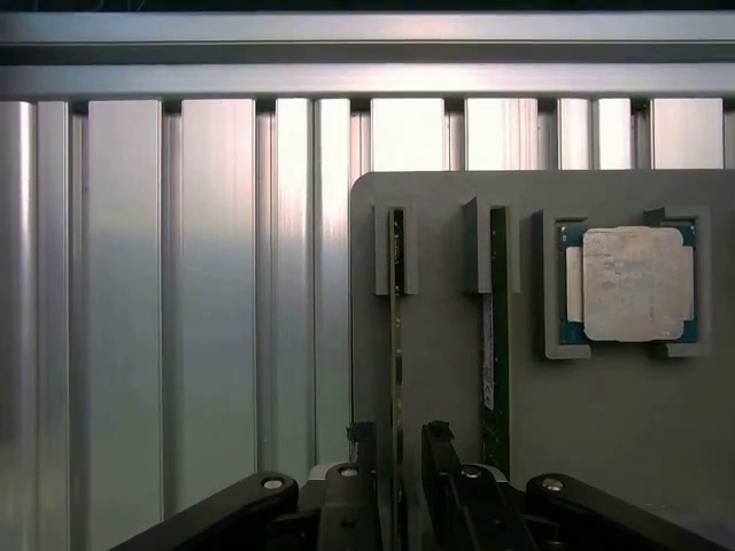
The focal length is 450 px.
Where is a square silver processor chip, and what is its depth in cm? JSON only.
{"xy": [636, 292], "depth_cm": 16.9}
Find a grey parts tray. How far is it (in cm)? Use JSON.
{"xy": [626, 418], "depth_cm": 18.2}
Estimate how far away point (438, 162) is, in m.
0.190
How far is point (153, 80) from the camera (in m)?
0.191
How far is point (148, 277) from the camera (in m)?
0.189
